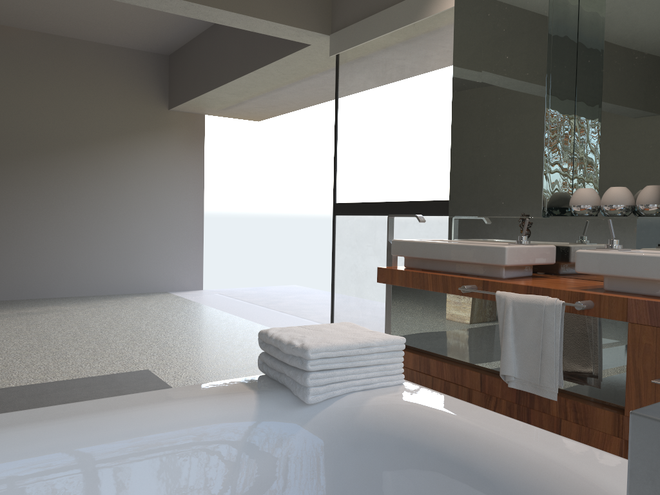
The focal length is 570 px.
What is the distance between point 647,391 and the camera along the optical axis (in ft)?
6.13

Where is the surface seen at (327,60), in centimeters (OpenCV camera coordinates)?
(-2, -154, 488)

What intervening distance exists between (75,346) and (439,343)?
2.78 m

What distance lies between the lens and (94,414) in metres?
1.27

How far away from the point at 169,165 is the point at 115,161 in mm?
658

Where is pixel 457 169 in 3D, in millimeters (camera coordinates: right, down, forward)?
(708, -400, 3177)

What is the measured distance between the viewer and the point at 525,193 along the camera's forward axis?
2.78 m

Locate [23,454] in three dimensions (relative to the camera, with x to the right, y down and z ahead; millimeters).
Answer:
(-607, 422, 1133)

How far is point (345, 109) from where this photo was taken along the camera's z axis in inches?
276

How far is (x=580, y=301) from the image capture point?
1988mm

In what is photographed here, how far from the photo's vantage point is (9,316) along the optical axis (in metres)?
5.34

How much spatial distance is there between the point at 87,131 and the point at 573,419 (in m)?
6.27

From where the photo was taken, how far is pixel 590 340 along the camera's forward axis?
2.08 m

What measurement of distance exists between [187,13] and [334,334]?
3.01 m

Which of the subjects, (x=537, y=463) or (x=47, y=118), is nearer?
(x=537, y=463)

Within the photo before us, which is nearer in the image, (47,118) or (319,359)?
(319,359)

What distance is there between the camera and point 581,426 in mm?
2063

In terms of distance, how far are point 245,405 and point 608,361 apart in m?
1.35

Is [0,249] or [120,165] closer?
[0,249]

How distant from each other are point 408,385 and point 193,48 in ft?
19.4

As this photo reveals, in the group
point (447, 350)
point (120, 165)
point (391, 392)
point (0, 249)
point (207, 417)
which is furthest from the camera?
point (120, 165)

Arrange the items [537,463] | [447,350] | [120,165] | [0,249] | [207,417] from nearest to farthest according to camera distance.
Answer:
[537,463]
[207,417]
[447,350]
[0,249]
[120,165]

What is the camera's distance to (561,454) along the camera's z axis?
1097 millimetres
